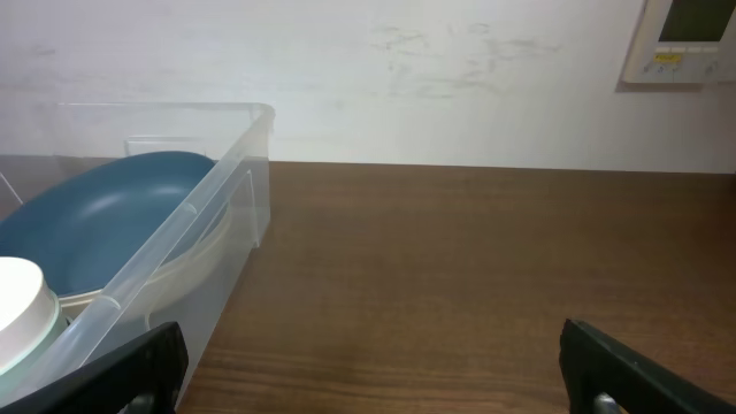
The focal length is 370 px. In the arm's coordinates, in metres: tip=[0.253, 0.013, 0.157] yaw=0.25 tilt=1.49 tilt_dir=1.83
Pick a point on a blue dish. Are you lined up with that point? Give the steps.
Blue dish: at (77, 230)
Where the gripper would land, going straight down: below the image
Error right in the image ≈ -0.293 m
Error up in the image ≈ 0.245 m
Image right, in the arm's axes = (cos(yaw), sin(yaw)) = (cos(0.25), sin(0.25)) = (0.969, 0.247)
Image up, in the arm's axes = (-sin(yaw), cos(yaw)) = (-0.247, 0.969)
Move = error right · image right + error up · image up = -0.293 · (0.969, 0.247) + 0.245 · (-0.247, 0.969) = (-0.344, 0.165) m
Goal = tip + move = (0.253, 0.013) + (-0.344, 0.165) = (-0.091, 0.178) m
Distance to move = √((-0.344)² + 0.165²) = 0.382 m
Lined up (within 0.02 m)? 0.382 ≥ 0.02, so no
